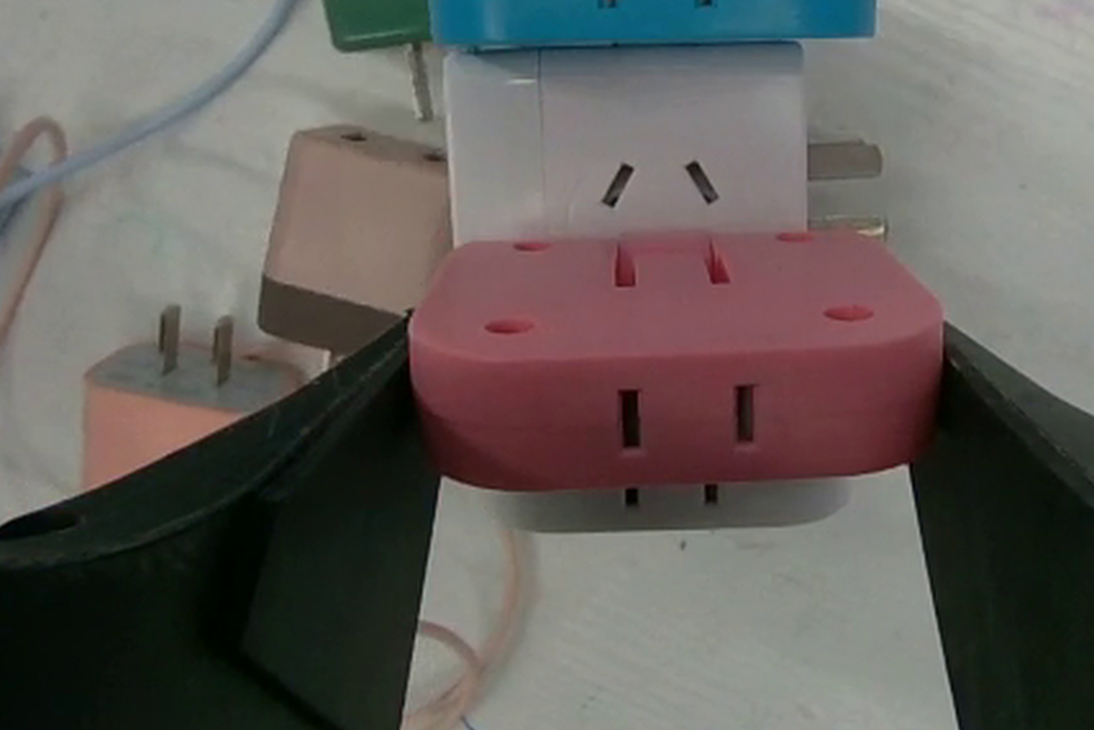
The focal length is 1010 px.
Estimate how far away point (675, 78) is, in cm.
14.9
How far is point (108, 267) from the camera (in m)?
0.241
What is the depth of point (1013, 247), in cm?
22.1
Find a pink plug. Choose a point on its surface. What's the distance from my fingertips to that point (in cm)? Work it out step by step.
Where the fingertips would meet: at (679, 339), depth ≈ 14.9 cm
Pink plug: at (636, 362), depth ≈ 11.3 cm
Forward = object depth − fingertip depth = 11.3 − 14.9 = -3.6 cm
Right of the fingertips ≈ -0.4 cm
Down from the fingertips ≈ -0.2 cm
Distance = √(forward² + right² + down²) = √((-3.6)² + (-0.4)² + (-0.2)²) = 3.6 cm
